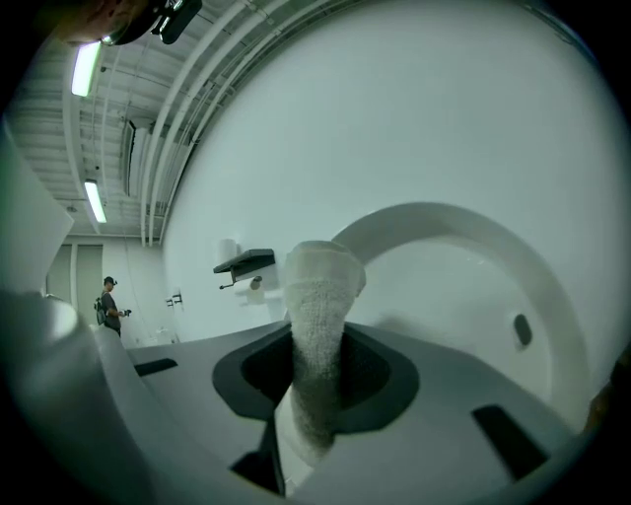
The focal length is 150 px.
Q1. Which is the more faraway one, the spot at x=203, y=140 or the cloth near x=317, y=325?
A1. It's the spot at x=203, y=140.

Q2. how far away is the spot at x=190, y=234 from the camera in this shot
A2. Estimated at 97.1 centimetres.

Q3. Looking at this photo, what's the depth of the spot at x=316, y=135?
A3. Around 38.7 centimetres.

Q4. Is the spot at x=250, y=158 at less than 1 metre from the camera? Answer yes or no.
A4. Yes.

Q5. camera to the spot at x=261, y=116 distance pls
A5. Roughly 54.7 centimetres.

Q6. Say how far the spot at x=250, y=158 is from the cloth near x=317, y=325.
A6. Straight line: 71.3 centimetres.

